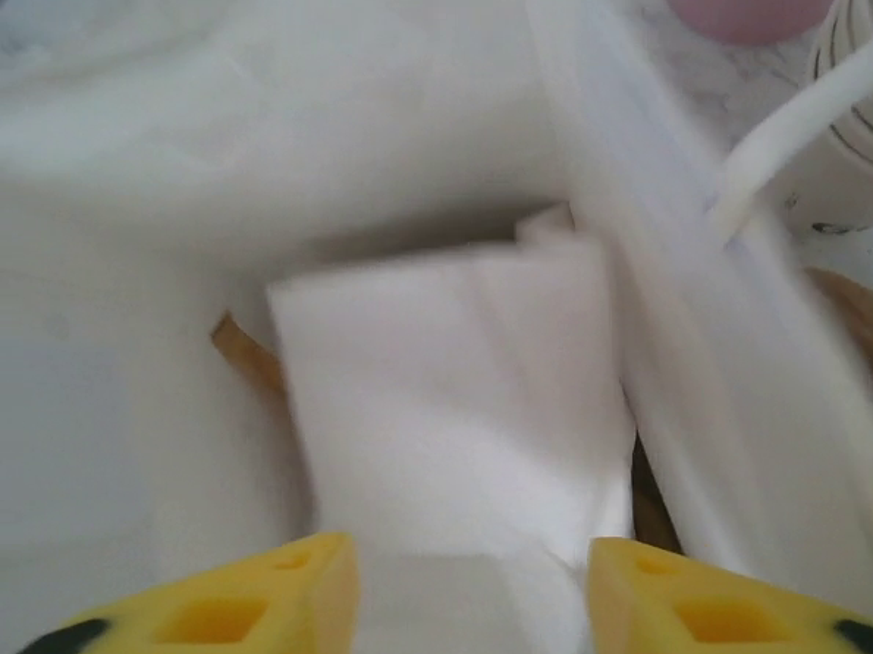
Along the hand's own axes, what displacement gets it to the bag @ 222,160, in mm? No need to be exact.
57 millimetres to the left, 52 millimetres up and 66 millimetres forward to get there.
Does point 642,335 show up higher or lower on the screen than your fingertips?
Point 642,335 is higher in the picture.
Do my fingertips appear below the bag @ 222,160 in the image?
Yes.
